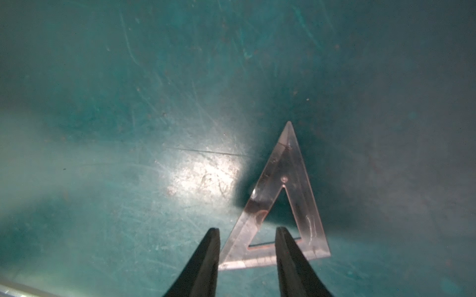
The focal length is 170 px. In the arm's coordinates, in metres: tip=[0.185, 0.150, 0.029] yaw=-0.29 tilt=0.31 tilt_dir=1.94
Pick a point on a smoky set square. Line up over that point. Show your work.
Smoky set square: at (284, 162)
Spot straight below the gripper: (249, 212)
Gap right in the picture ~ 0.022 m
Gap up in the picture ~ 0.037 m
Picture right, in the arm's axes = (cos(yaw), sin(yaw)) = (cos(-0.29), sin(-0.29)) = (0.958, -0.286)
Picture up, in the arm's axes = (-sin(yaw), cos(yaw)) = (0.286, 0.958)
Move = gap right * picture right + gap up * picture up = 0.022 * (0.958, -0.286) + 0.037 * (0.286, 0.958) = (0.032, 0.029) m
Target = tip + move = (0.185, 0.150) + (0.032, 0.029) = (0.217, 0.179) m
Distance to move = sqrt(0.032**2 + 0.029**2) = 0.043 m
Lined up before the move (within 0.02 m)? 0.043 >= 0.02, so no
